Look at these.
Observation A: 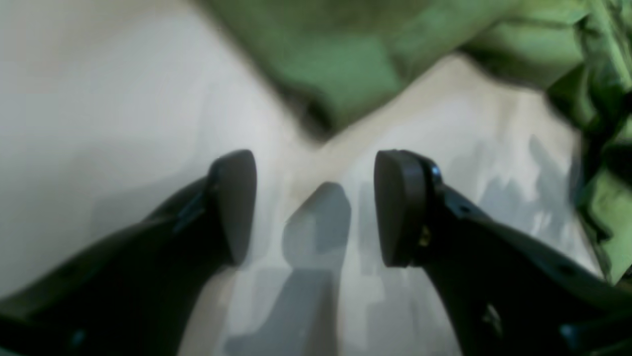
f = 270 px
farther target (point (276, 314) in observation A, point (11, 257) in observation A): point (276, 314) in observation A
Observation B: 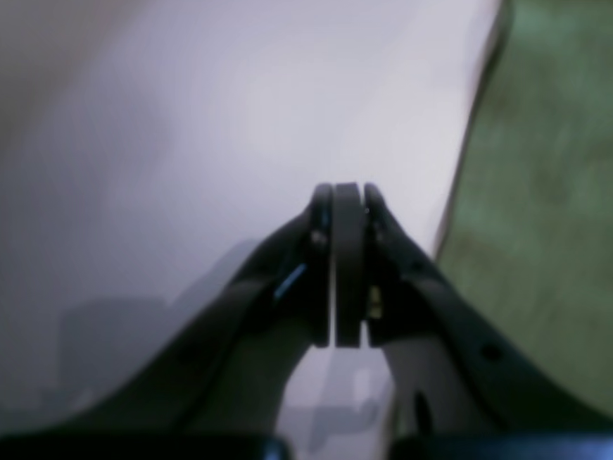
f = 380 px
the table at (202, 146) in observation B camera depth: 204 mm
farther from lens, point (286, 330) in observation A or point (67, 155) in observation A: point (286, 330) in observation A
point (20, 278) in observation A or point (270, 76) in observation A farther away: point (270, 76) in observation A
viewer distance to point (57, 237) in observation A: 88 mm
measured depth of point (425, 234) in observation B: 187 mm
